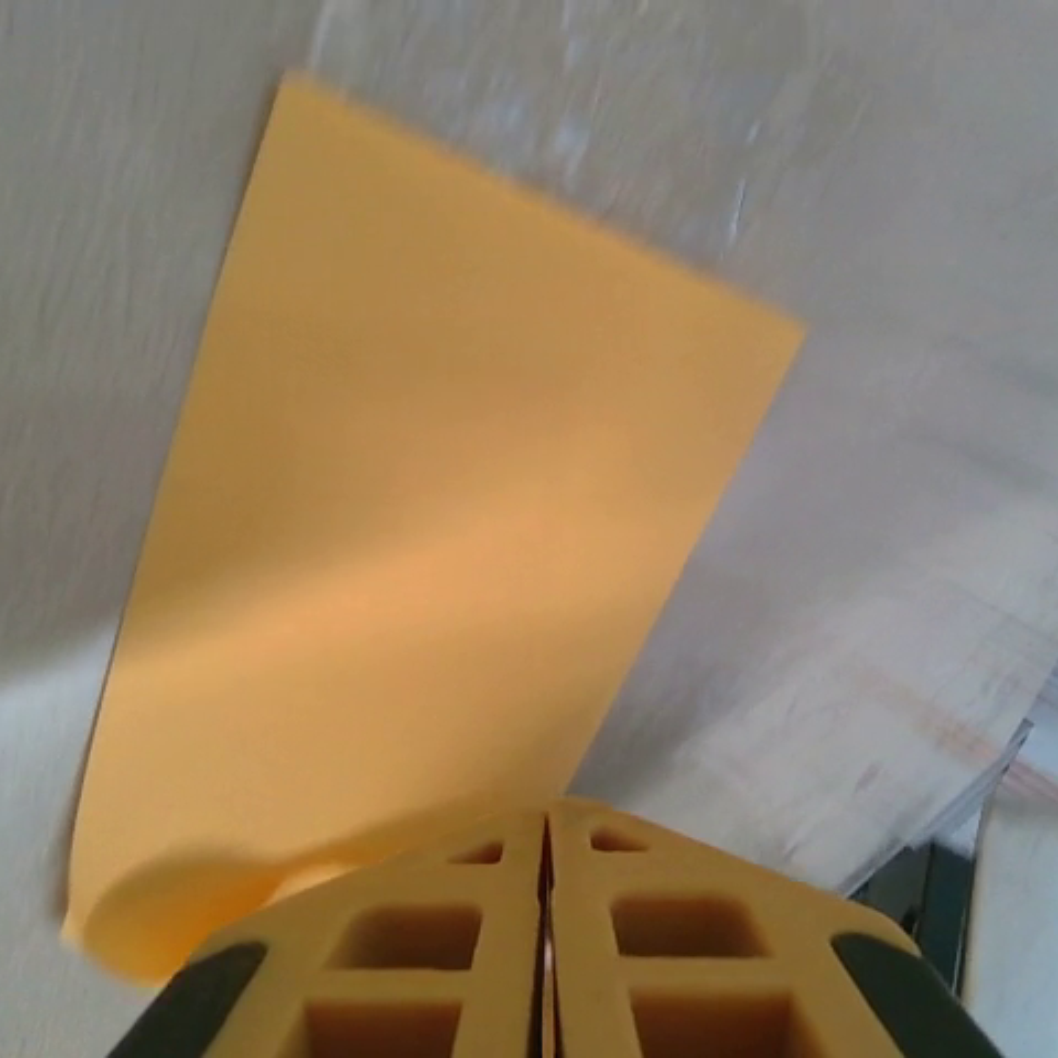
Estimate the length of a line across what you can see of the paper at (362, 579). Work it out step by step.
True span ≈ 11.8 cm
Opposite edges: (173, 968), (546, 203)
Span in the image = √((546 - 173)² + (968 - 203)²) = 851 px
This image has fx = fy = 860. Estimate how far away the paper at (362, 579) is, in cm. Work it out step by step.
Depth = focal length × true span / span in the image = 860 × 11.8 / 851 = 11.9 cm
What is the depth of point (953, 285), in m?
0.191
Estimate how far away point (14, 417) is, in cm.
7.5
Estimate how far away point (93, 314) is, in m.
0.075
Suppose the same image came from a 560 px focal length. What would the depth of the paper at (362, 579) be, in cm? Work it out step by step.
Depth = focal length × true span / span in the image = 560 × 11.8 / 851 = 7.8 cm
